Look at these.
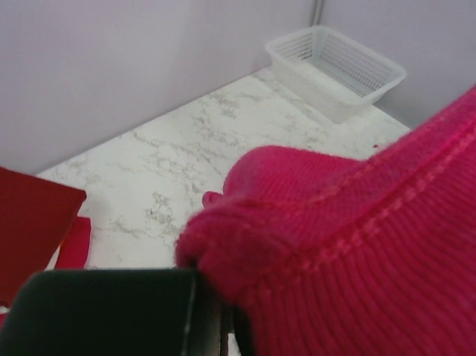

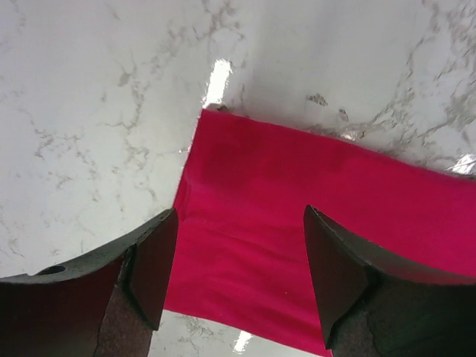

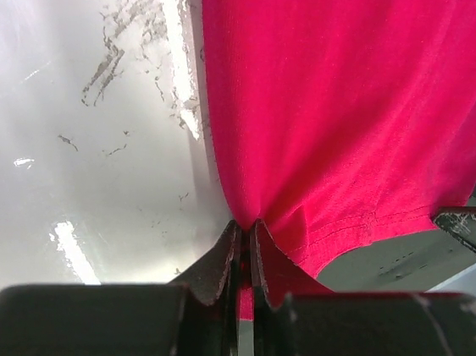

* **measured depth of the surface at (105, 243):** 5.0 in
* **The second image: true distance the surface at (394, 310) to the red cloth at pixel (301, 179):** 5.9 in
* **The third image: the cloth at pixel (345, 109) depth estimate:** 5.5 in
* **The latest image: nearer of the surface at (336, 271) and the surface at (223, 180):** the surface at (223, 180)
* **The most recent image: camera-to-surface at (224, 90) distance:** 4.3 in
